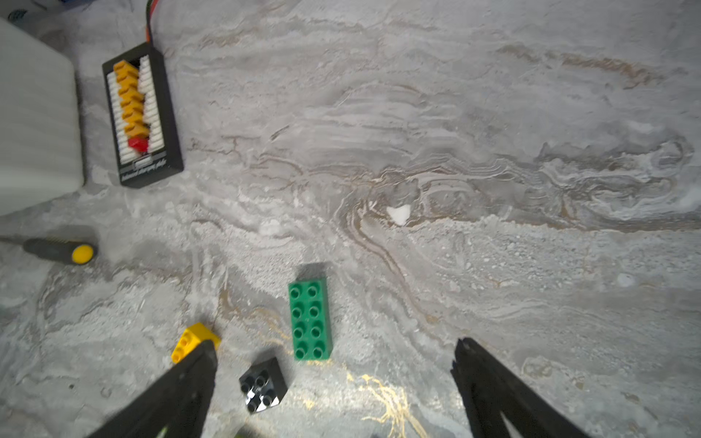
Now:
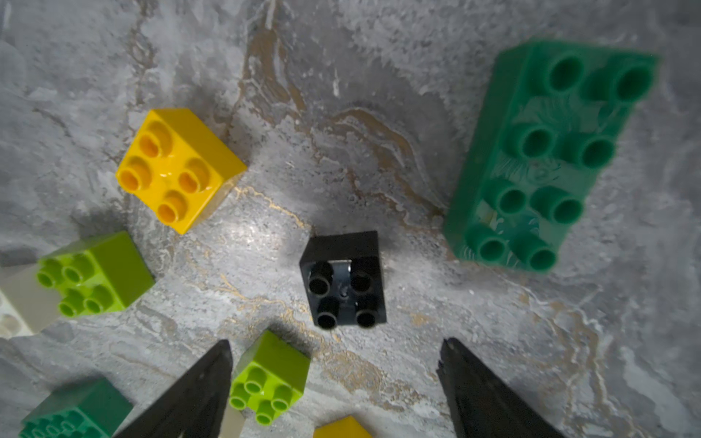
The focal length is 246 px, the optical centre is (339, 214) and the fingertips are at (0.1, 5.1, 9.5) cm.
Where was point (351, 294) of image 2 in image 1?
[260, 390]
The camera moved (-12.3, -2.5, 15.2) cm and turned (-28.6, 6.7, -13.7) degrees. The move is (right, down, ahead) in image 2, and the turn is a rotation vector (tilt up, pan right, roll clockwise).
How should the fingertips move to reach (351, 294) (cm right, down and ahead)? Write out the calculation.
In image 1: (260, 390)
Lens distortion: small
Without the rotation = (260, 390) rotated by (28.6, -6.7, 13.7) degrees = (222, 227)
Disparity in x = 222 - 351 = -129 px
Pixels from centre = 222 - 339 = -117 px
Depth = (focal length · move right - pixels from centre · move ahead) / disparity = (246 · (-12.3) - (-117) · 15.2) / (-129) = (-3025.8 - (-1778.4)) / (-129) = -1247.4 / (-129) = 9.7 cm
Right of the camera ≈ 0.5 cm
Down from the camera ≈ 2.9 cm
Offset = (right, down, depth) - fingertips = (0.5, 2.9, 9.7) - (0.1, 5.1, 9.5) = (0.4, -2.2, 0.2) cm
Would the fingertips close on that exact spot? no
